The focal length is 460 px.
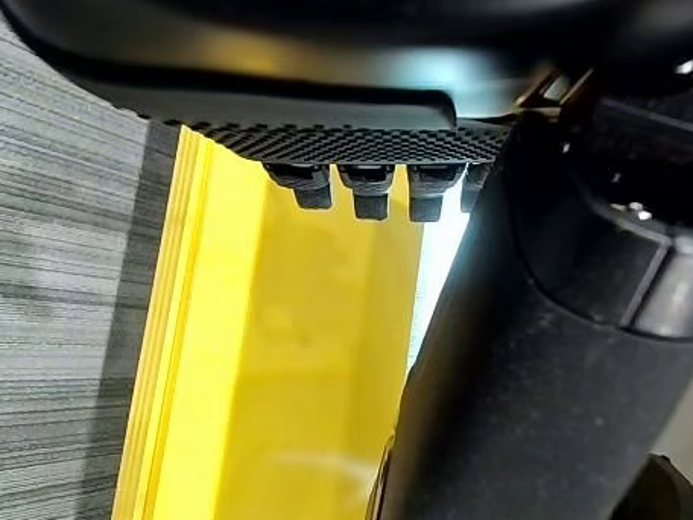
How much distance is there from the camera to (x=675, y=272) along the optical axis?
0.159 feet

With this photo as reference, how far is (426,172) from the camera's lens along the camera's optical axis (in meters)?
0.147

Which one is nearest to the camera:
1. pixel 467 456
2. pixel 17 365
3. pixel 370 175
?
pixel 467 456

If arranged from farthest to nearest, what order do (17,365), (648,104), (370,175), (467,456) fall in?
1. (17,365)
2. (370,175)
3. (467,456)
4. (648,104)

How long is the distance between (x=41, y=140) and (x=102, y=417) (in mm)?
361

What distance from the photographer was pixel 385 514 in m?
0.088

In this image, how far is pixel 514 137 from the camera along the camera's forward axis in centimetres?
6.0

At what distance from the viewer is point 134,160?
0.673 meters

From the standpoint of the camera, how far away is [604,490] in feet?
0.216

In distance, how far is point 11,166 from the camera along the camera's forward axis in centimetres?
58.2

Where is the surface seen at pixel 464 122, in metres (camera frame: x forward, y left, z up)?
(0.071, -0.019, 0.022)

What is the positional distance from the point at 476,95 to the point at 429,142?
0.108 ft

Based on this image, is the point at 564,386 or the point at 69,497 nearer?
the point at 564,386

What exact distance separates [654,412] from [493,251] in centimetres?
3.1

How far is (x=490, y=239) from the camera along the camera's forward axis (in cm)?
6.0

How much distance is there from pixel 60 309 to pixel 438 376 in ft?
2.188

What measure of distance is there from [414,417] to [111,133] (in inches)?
26.94

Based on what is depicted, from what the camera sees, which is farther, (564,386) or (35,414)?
(35,414)

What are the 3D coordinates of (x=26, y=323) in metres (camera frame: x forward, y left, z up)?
(0.607, 0.373, -0.073)

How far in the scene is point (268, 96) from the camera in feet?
0.204

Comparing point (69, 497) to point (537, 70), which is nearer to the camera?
point (537, 70)

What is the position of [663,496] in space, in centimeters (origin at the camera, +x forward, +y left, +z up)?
(8.0, -5.9, -4.4)

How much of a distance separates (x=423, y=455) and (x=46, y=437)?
693mm
